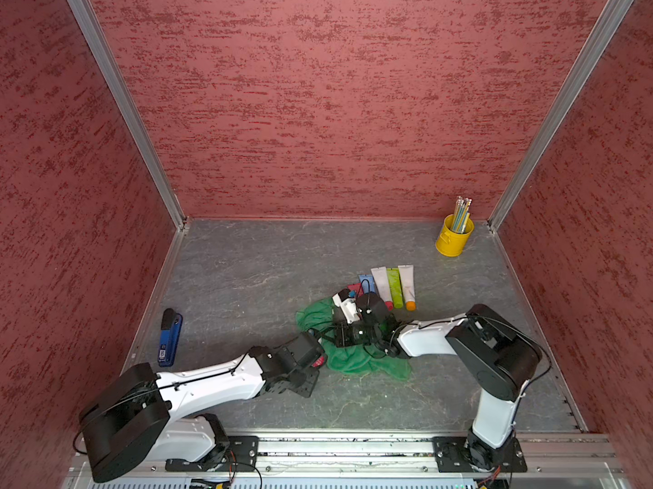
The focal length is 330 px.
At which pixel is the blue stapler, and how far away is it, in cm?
(172, 321), 93.8 cm
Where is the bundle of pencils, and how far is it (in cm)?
(462, 211), 105.9 cm
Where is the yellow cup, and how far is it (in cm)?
(450, 242), 108.1 cm
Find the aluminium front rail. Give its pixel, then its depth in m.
(455, 451), 0.754 m
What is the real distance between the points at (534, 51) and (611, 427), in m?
0.925
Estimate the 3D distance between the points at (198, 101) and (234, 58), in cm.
16.4
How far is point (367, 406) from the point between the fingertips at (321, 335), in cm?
21.4
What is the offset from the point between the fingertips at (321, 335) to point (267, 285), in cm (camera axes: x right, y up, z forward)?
-17.3, 12.6, 13.9
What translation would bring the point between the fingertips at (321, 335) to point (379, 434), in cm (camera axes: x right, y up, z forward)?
13.9, -20.4, -12.9
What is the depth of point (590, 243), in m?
0.831
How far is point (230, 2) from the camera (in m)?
0.736
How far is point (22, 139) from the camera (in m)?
0.615
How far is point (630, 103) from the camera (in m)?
0.728
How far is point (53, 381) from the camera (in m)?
0.689
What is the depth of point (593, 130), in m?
0.827
